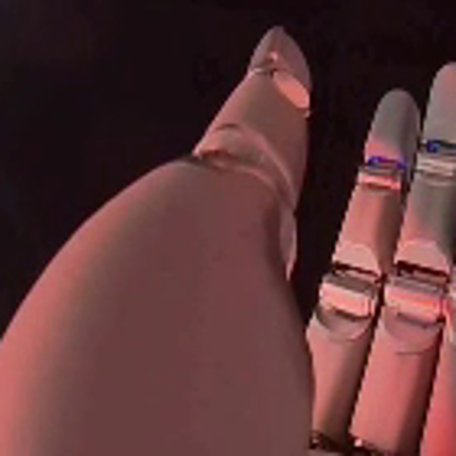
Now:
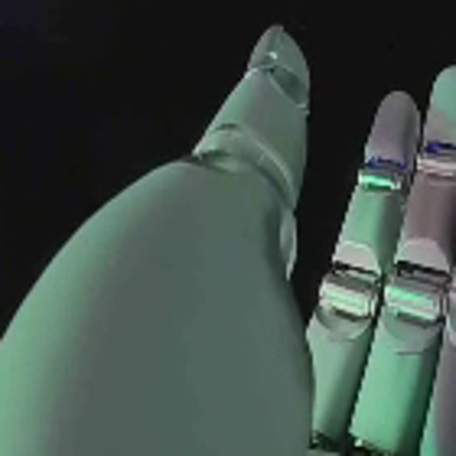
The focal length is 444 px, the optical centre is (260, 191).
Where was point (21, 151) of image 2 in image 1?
[75, 194]
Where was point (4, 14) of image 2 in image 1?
[52, 57]
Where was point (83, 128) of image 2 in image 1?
[138, 170]
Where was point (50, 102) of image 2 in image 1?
[103, 145]
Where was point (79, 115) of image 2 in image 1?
[134, 157]
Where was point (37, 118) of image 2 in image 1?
[91, 161]
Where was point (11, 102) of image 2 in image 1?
[63, 146]
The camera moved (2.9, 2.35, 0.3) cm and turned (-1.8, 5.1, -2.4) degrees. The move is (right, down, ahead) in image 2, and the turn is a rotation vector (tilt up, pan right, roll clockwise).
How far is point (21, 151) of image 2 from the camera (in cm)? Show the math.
In image 1: (75, 194)
Lens distortion: too large to triangulate
Depth by eye ≈ 74.6 cm
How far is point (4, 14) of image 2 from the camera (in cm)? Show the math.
In image 1: (52, 57)
Lens distortion: too large to triangulate
Depth by eye ≈ 82.7 cm
